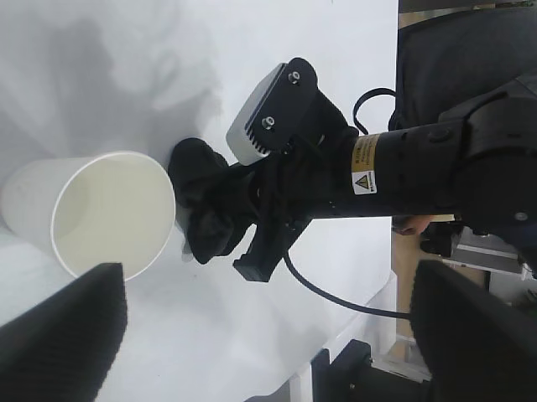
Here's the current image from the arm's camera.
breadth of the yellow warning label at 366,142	1.3 cm
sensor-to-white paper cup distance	27.9 cm
